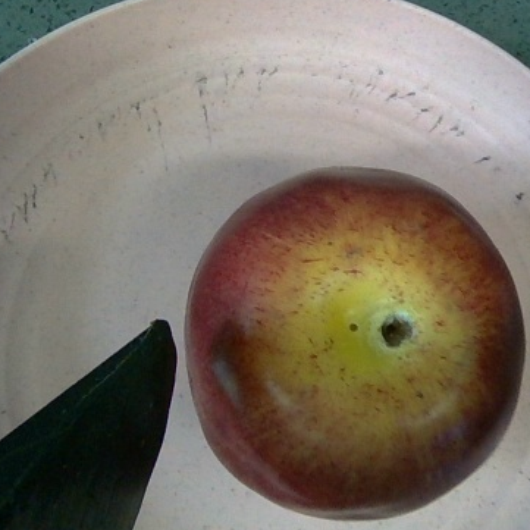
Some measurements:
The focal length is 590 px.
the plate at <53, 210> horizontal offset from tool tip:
4 inches to the left
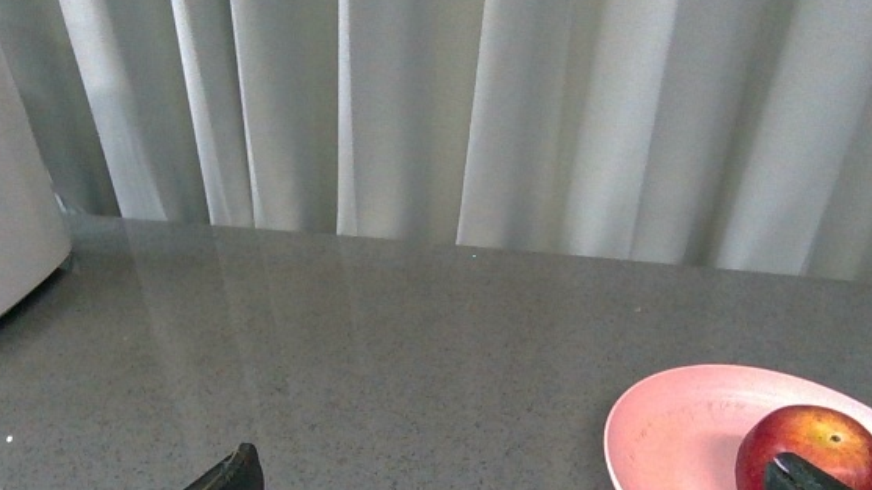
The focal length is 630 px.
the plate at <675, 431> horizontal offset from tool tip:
6 inches to the right
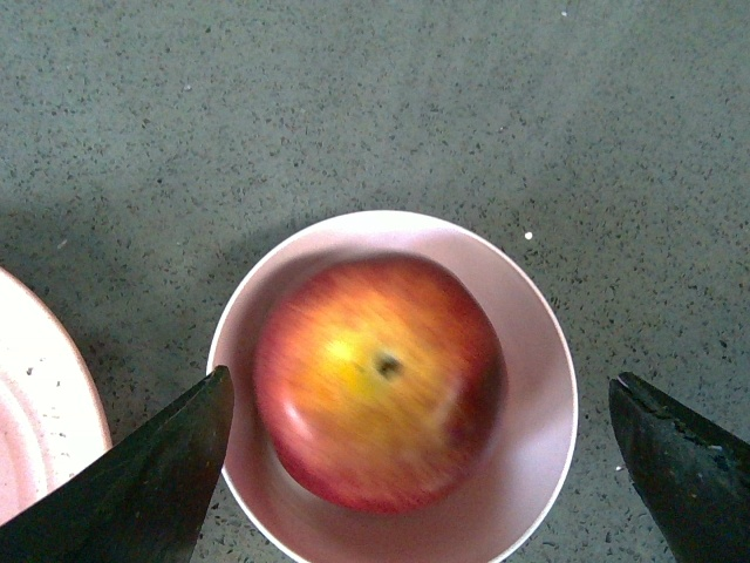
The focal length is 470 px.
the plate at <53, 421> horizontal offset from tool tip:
5 inches to the left
